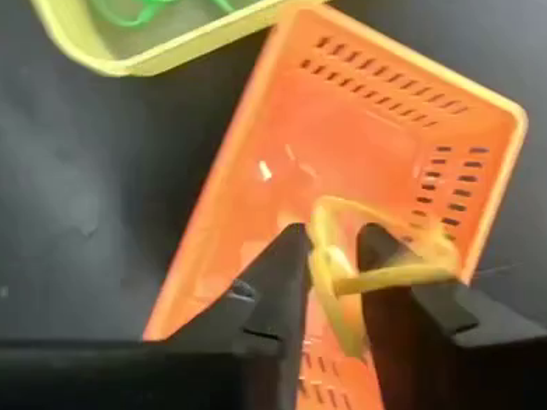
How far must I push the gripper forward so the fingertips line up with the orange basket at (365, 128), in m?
0.139 m
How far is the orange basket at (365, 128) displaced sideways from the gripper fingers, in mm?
25 mm to the right
